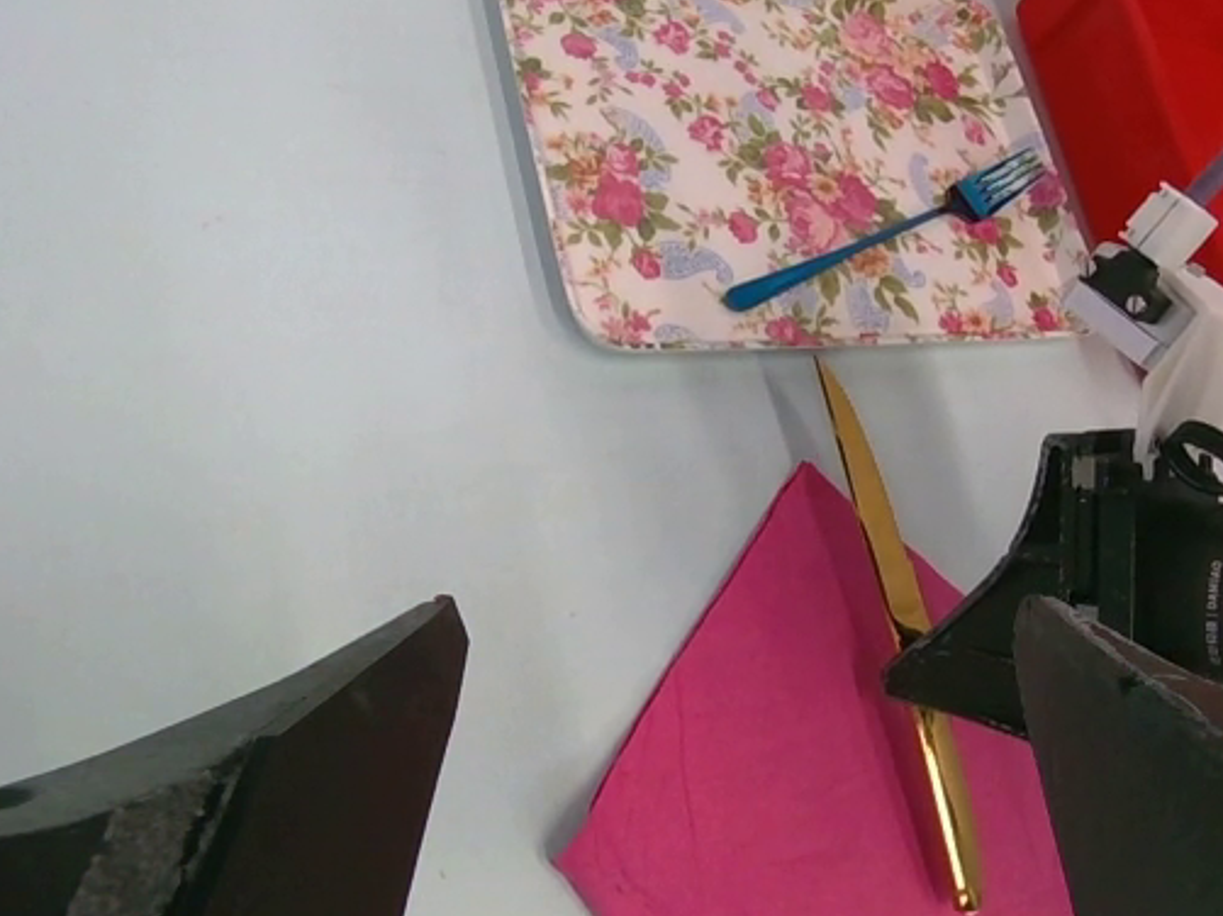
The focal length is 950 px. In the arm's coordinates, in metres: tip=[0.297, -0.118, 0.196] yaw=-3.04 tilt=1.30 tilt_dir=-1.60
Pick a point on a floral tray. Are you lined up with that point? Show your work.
Floral tray: at (734, 110)
Where the gripper would land if lowered straight down: (494, 767)
Gap right in the picture ≈ 0.080 m
Gap up in the picture ≈ 0.300 m
Picture right, in the arm's axes = (cos(yaw), sin(yaw)) = (cos(-3.04), sin(-3.04)) = (-0.995, -0.101)
Picture up, in the arm's axes = (-sin(yaw), cos(yaw)) = (0.101, -0.995)
Move = gap right * picture right + gap up * picture up = 0.080 * (-0.995, -0.101) + 0.300 * (0.101, -0.995) = (-0.049, -0.307) m
Target = tip + move = (0.297, -0.118) + (-0.049, -0.307) = (0.248, -0.425) m
Distance to move = sqrt((-0.049)^2 + (-0.307)^2) = 0.311 m
Lined up (within 0.02 m)? 0.311 >= 0.02, so no
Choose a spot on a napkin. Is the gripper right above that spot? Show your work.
Napkin: at (746, 853)
Where the gripper would land if lowered straight down: (494, 767)
Gap right in the picture ≈ 0.090 m
Gap up in the picture ≈ -0.024 m
Picture right, in the arm's axes = (cos(yaw), sin(yaw)) = (cos(-3.04), sin(-3.04)) = (-0.995, -0.101)
Picture up, in the arm's axes = (-sin(yaw), cos(yaw)) = (0.101, -0.995)
Move = gap right * picture right + gap up * picture up = 0.090 * (-0.995, -0.101) + (-0.024) * (0.101, -0.995) = (-0.092, 0.015) m
Target = tip + move = (0.297, -0.118) + (-0.092, 0.015) = (0.205, -0.103) m
Distance to move = sqrt((-0.092)^2 + 0.015^2) = 0.093 m
Lined up (within 0.02 m)? 0.093 >= 0.02, so no
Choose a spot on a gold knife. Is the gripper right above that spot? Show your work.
Gold knife: at (892, 563)
Where the gripper would land if lowered straight down: (494, 767)
Gap right in the picture ≈ 0.150 m
Gap up in the picture ≈ 0.086 m
Picture right, in the arm's axes = (cos(yaw), sin(yaw)) = (cos(-3.04), sin(-3.04)) = (-0.995, -0.101)
Picture up, in the arm's axes = (-sin(yaw), cos(yaw)) = (0.101, -0.995)
Move = gap right * picture right + gap up * picture up = 0.150 * (-0.995, -0.101) + 0.086 * (0.101, -0.995) = (-0.141, -0.101) m
Target = tip + move = (0.297, -0.118) + (-0.141, -0.101) = (0.156, -0.219) m
Distance to move = sqrt((-0.141)^2 + (-0.101)^2) = 0.173 m
Lined up (within 0.02 m)? 0.173 >= 0.02, so no
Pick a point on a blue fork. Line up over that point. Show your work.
Blue fork: at (978, 196)
Where the gripper would land if lowered straight down: (494, 767)
Gap right in the picture ≈ 0.217 m
Gap up in the picture ≈ 0.297 m
Picture right, in the arm's axes = (cos(yaw), sin(yaw)) = (cos(-3.04), sin(-3.04)) = (-0.995, -0.101)
Picture up, in the arm's axes = (-sin(yaw), cos(yaw)) = (0.101, -0.995)
Move = gap right * picture right + gap up * picture up = 0.217 * (-0.995, -0.101) + 0.297 * (0.101, -0.995) = (-0.186, -0.317) m
Target = tip + move = (0.297, -0.118) + (-0.186, -0.317) = (0.111, -0.435) m
Distance to move = sqrt((-0.186)^2 + (-0.317)^2) = 0.368 m
Already lined up (within 0.02 m)? 0.368 >= 0.02, so no
